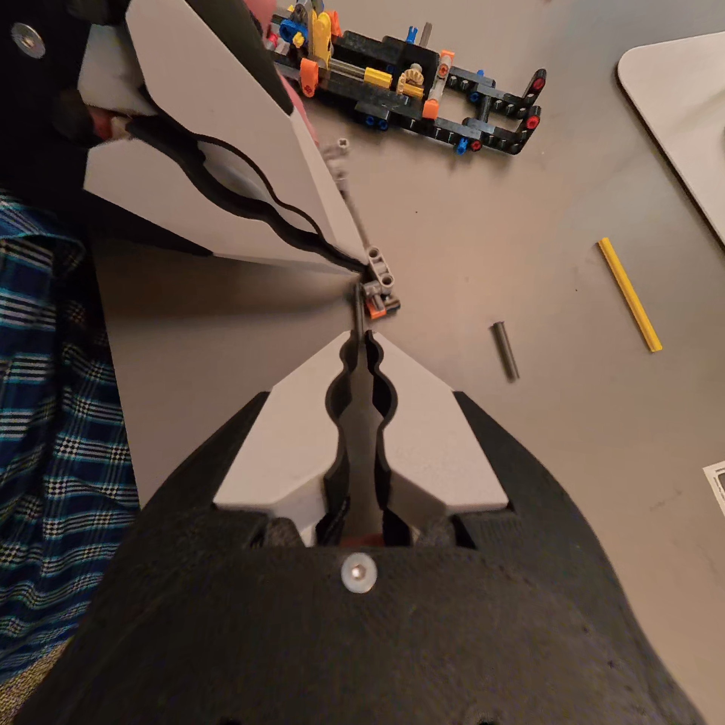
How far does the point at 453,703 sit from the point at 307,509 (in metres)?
0.040

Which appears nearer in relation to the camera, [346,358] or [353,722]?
[353,722]

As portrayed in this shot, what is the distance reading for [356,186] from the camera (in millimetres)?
178

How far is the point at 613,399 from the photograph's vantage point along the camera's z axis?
6.38 inches

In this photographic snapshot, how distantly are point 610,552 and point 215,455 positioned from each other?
0.181 m

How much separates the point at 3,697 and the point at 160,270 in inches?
41.03

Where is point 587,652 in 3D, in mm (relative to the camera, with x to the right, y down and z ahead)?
(31, 40, 42)

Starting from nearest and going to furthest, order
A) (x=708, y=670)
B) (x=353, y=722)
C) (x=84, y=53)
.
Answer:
(x=353, y=722)
(x=84, y=53)
(x=708, y=670)

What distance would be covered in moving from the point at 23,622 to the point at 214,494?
192mm

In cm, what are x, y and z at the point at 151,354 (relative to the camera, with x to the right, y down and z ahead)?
(-10.0, -0.4, 14.4)

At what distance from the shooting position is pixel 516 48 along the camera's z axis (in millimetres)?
216

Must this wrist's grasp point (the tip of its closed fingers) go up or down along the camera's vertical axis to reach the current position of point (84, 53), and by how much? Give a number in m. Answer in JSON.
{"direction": "up", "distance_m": 0.070}

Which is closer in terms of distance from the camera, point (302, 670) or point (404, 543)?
point (302, 670)

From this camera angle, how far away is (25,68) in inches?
3.02

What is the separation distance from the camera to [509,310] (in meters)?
0.169

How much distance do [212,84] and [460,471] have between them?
4.92 inches

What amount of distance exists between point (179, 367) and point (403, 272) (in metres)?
0.124

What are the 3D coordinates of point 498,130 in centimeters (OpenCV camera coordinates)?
(8.2, -13.9, 18.3)

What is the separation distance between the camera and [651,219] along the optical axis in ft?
0.631

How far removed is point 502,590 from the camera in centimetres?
4.7

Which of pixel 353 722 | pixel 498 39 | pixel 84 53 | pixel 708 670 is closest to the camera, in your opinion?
pixel 353 722

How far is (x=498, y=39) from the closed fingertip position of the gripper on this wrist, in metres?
0.243

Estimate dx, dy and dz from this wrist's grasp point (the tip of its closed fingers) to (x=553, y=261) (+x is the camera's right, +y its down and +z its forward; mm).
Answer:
(112, -44, 26)

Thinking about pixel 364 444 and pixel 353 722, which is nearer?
pixel 353 722

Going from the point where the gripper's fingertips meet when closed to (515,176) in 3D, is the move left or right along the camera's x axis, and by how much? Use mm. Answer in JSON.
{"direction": "right", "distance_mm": 95}

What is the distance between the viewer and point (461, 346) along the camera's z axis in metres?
0.161

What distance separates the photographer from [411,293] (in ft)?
0.543
